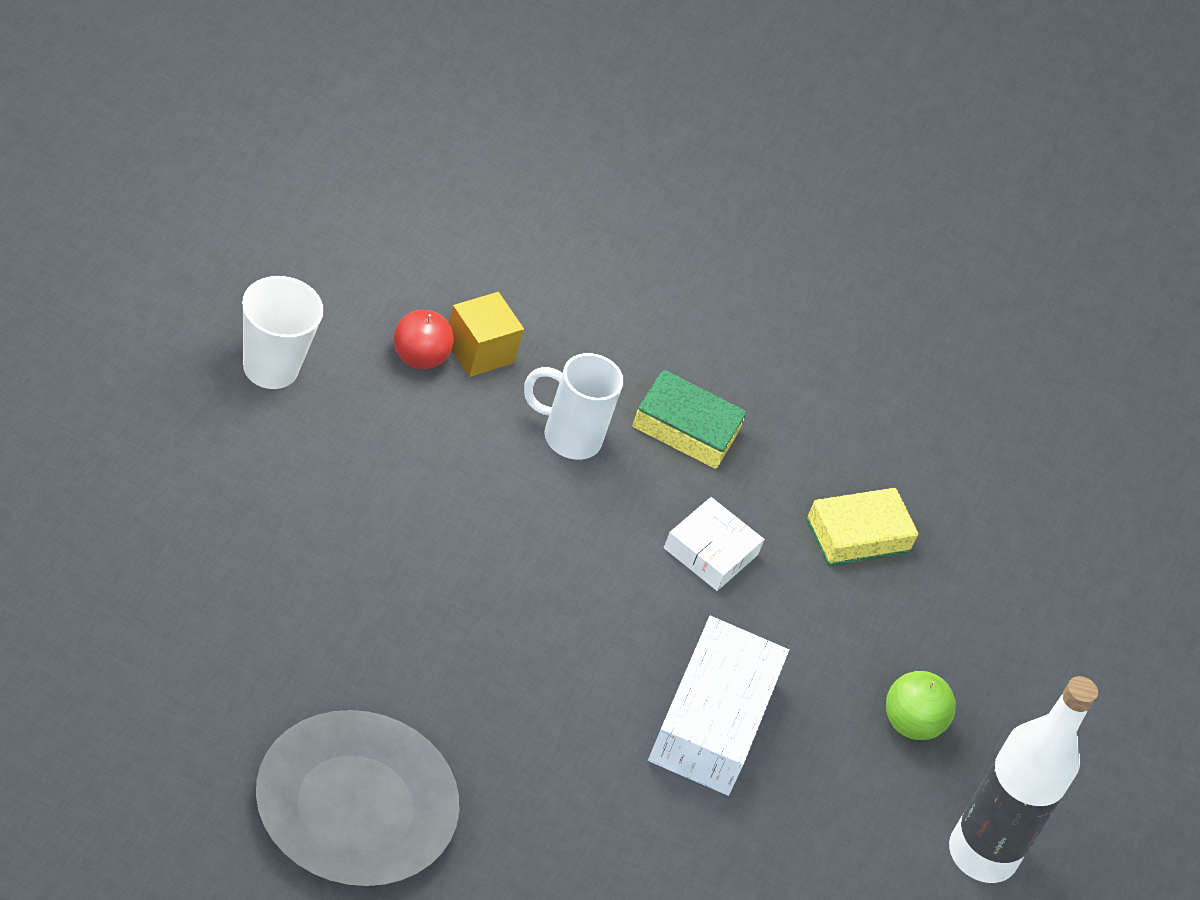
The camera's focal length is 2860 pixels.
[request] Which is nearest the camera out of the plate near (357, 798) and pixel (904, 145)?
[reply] plate near (357, 798)
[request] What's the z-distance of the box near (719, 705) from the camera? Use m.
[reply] 2.94
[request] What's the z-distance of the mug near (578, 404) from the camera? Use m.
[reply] 3.12
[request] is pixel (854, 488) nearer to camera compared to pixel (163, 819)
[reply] no
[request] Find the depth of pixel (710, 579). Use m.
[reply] 3.11
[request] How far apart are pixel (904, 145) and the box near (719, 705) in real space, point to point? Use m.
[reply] 0.99
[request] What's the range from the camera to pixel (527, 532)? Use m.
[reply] 3.10
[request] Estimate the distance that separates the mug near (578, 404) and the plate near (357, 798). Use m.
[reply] 0.53
